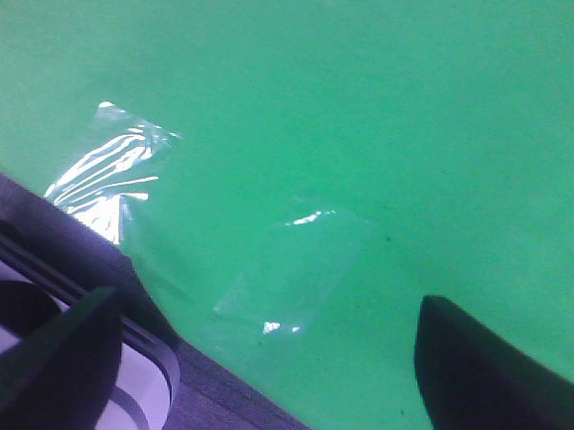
Prompt: Range to the surface at (528, 329)? Round it.
Response: 14 in.

Prompt: Range to the surface at (71, 186)? Round it.
Response: 13 in.

Prompt: Range to the surface at (93, 178)? Round it.
Response: 13 in.

Prompt: Range to the surface at (199, 325)? Round it.
Response: 13 in.

Prompt: Range to the surface at (398, 409)? Round it.
Response: 13 in.

Prompt: Range to the surface at (474, 8)? Round it.
Response: 14 in.

Prompt: Quick one: depth of the surface at (467, 250)? Round it.
Response: 14 in.

